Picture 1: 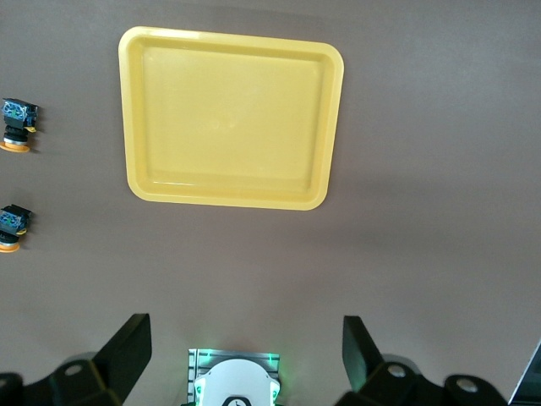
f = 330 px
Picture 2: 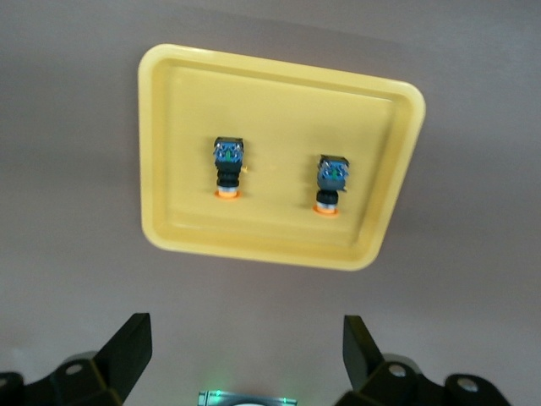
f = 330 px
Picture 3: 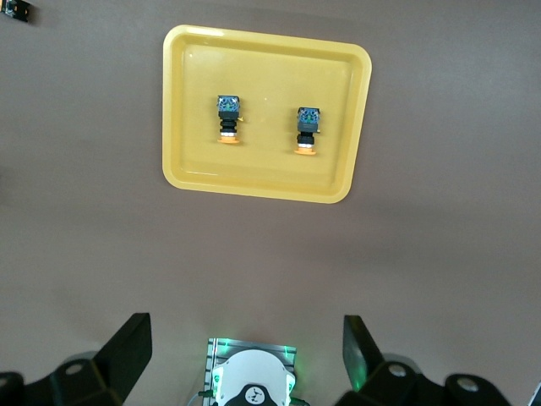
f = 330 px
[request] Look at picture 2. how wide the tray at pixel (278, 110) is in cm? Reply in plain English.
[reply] It's about 33.4 cm across.
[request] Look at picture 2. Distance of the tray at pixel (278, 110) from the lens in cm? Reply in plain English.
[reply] Roughly 40.9 cm from the viewpoint.
